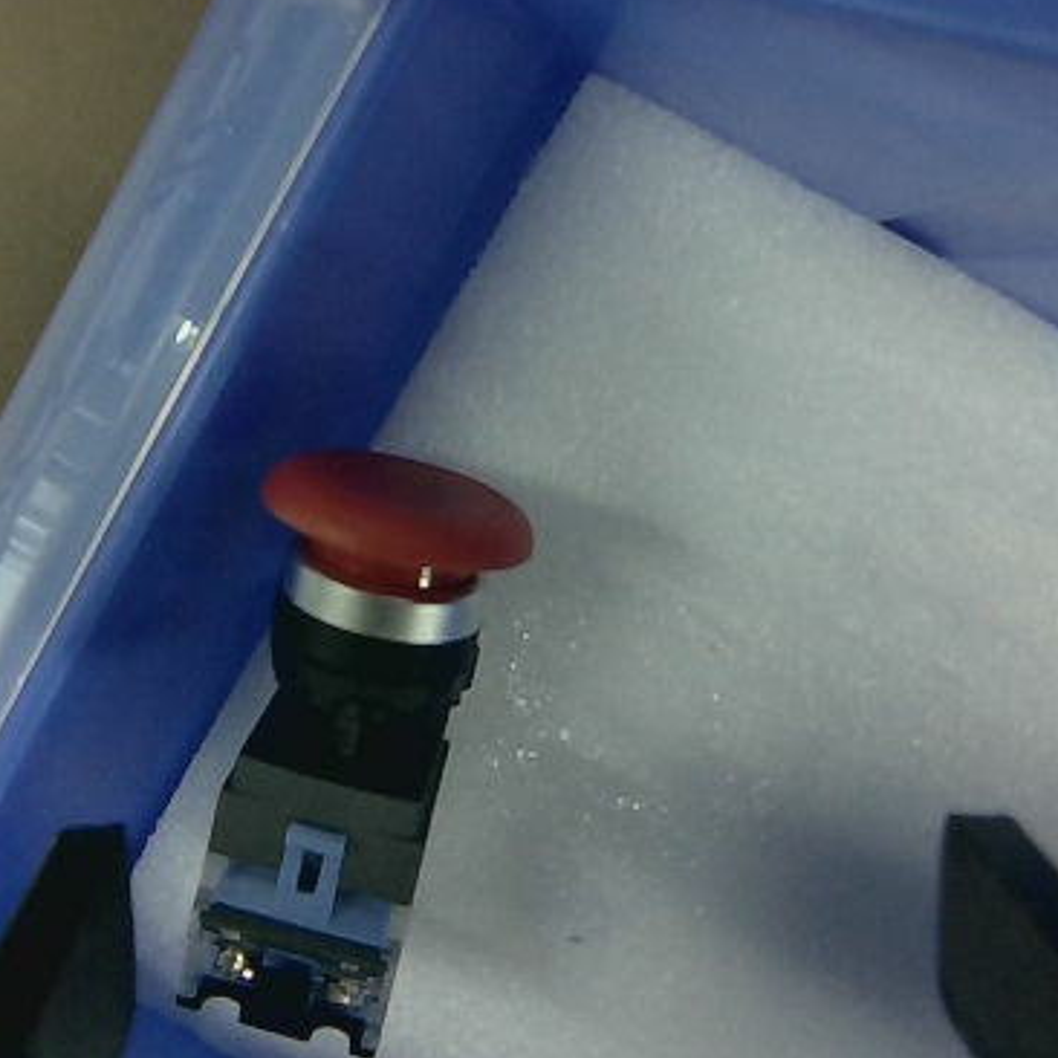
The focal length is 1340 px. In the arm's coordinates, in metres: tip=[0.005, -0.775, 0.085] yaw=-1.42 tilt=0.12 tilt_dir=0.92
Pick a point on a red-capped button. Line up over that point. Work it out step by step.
Red-capped button: at (397, 527)
Spot straight below the gripper: (530, 724)
Offset right in the image ≈ -0.016 m
Offset up in the image ≈ 0.038 m
Image right, in the arm's axes = (cos(yaw), sin(yaw)) = (cos(-1.42), sin(-1.42)) = (0.150, -0.989)
Image up, in the arm's axes = (-sin(yaw), cos(yaw)) = (0.989, 0.150)
Move = offset right × image right + offset up × image up = -0.016 × (0.150, -0.989) + 0.038 × (0.989, 0.150) = (0.035, 0.022) m
New position = tip + move = (0.005, -0.775) + (0.035, 0.022) = (0.040, -0.753) m
Distance to move = √(0.035² + 0.022²) = 0.041 m
Lined up already (within 0.02 m)? 0.041 ≥ 0.02, so no
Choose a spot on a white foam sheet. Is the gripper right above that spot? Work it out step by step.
White foam sheet: at (886, 565)
Spot straight below the gripper: (530, 724)
Offset right in the image ≈ 0.056 m
Offset up in the image ≈ 0.026 m
Image right, in the arm's axes = (cos(yaw), sin(yaw)) = (cos(-1.42), sin(-1.42)) = (0.150, -0.989)
Image up, in the arm's axes = (-sin(yaw), cos(yaw)) = (0.989, 0.150)
Move = offset right × image right + offset up × image up = 0.056 × (0.150, -0.989) + 0.026 × (0.989, 0.150) = (0.034, -0.051) m
New position = tip + move = (0.005, -0.775) + (0.034, -0.051) = (0.039, -0.826) m
Distance to move = √(0.034² + (-0.051)²) = 0.061 m
Lined up (within 0.02 m)? 0.061 ≥ 0.02, so no
